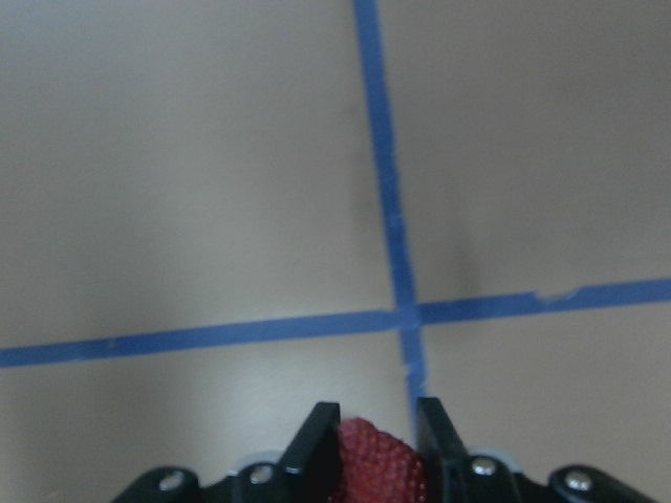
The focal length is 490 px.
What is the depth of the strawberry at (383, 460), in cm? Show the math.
True size ≈ 2.1 cm
Edges: (341, 460), (419, 460)
Size in pixels = 419 - 341 = 78 px
Distance = focal length × true size / size in pixels = 490 × 2.1 / 78 = 13.2 cm
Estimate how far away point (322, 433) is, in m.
0.132
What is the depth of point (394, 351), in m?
0.211
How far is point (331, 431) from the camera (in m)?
0.137
